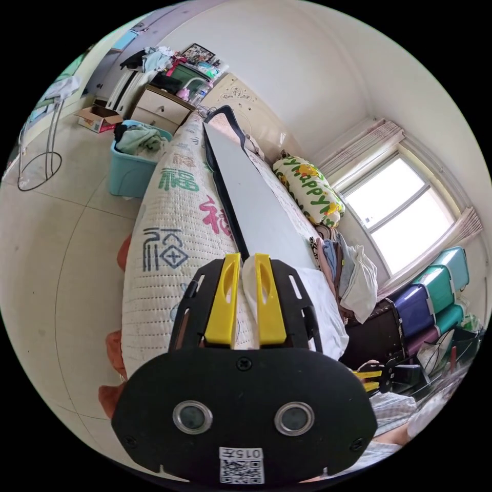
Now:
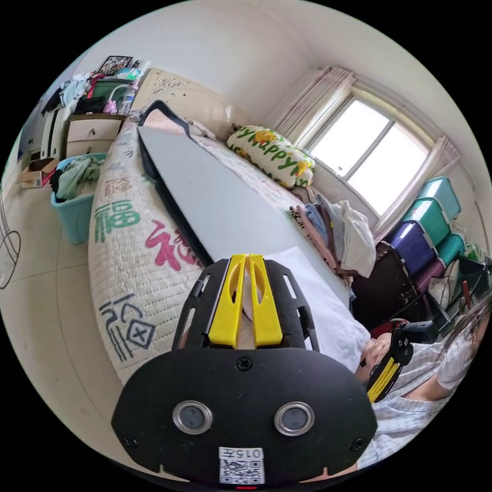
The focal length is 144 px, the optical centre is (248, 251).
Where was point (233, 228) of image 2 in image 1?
[262, 228]
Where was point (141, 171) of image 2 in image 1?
[203, 159]
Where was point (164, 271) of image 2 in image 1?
[207, 229]
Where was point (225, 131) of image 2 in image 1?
[274, 155]
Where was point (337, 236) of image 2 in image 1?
[345, 274]
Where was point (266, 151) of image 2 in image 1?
[305, 184]
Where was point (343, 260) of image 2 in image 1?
[344, 298]
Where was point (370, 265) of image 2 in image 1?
[368, 311]
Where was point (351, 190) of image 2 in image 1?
[372, 243]
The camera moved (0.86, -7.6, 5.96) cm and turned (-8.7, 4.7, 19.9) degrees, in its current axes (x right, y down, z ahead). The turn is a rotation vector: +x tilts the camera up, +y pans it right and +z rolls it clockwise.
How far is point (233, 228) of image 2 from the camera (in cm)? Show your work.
Same point in image 1: (262, 228)
Lens distortion: small
Corrected for the turn = (262, 228) rotated by (8.7, -4.7, -19.9) degrees = (238, 204)
Disparity in y = 204 - 228 = -24 px
Pixels from centre = 204 - 251 = -47 px
Depth = (focal length × move down - pixels from centre × move ahead) / disparity = (144 × (-7.6) - (-47) × 5.96) / (-24) = (-1094.4 - (-280.12)) / (-24) = -814.28 / (-24) = 33.9 cm
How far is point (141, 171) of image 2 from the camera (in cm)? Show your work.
Same point in image 1: (203, 159)
Lens distortion: too large to triangulate
Depth ≈ 31.6 cm
